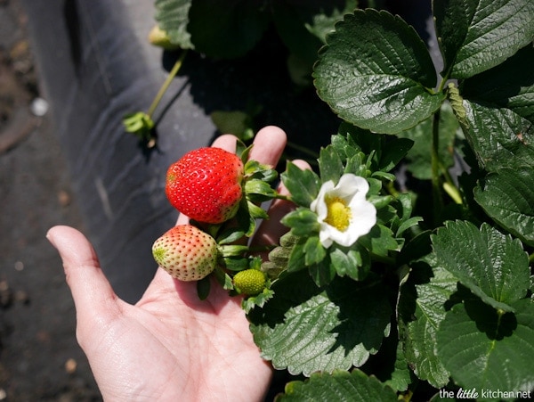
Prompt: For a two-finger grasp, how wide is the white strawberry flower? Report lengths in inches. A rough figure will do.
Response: 1

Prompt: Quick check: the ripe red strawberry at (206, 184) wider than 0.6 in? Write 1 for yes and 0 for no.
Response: 1

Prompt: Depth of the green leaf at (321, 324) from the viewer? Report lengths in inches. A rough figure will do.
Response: 16

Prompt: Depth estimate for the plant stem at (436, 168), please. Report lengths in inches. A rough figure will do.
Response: 17

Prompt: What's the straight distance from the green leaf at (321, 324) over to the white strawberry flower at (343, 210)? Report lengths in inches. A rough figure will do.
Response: 3

